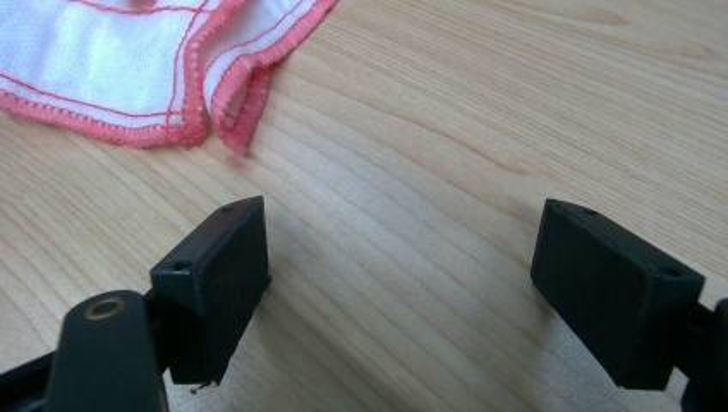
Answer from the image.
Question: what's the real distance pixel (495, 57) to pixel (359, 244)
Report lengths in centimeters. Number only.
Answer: 9.4

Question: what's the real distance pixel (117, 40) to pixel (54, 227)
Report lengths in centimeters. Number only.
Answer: 6.8

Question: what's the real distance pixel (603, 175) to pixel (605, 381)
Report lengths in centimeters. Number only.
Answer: 6.2

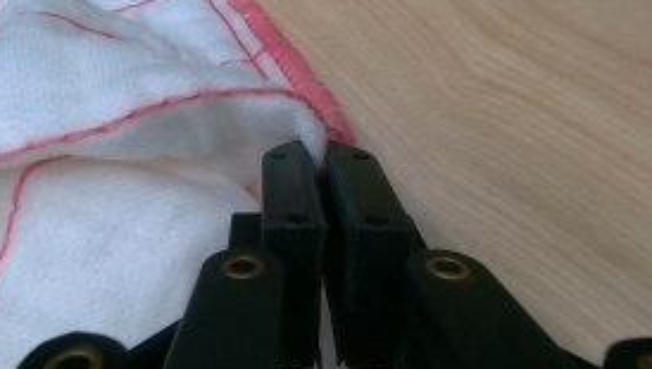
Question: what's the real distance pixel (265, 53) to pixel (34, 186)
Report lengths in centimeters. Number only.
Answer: 7.9

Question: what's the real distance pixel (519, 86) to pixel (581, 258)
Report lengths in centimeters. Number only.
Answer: 5.0

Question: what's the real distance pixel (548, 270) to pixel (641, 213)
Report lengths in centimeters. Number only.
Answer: 2.9

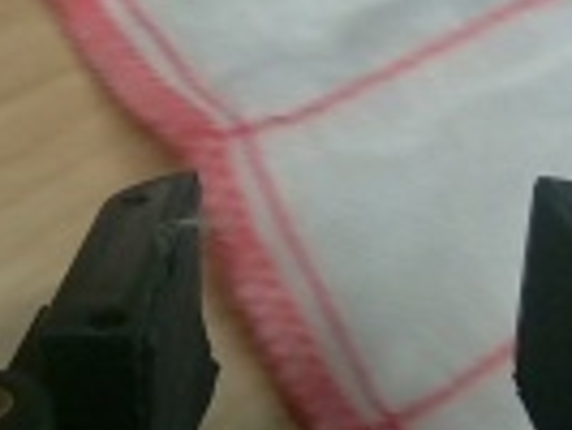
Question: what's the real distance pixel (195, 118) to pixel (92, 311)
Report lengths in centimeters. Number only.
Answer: 8.0

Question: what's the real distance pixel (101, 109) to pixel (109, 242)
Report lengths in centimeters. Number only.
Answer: 6.8

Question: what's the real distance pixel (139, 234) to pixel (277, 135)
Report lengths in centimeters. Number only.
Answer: 6.7

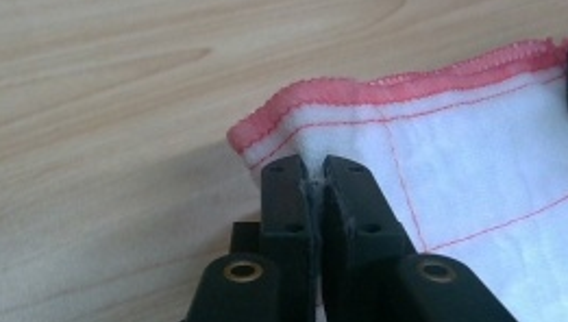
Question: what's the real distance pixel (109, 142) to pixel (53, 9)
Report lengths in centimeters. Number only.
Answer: 6.2

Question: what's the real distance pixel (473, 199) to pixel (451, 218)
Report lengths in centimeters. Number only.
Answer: 0.9

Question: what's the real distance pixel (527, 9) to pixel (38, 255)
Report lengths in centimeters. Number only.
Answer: 24.2

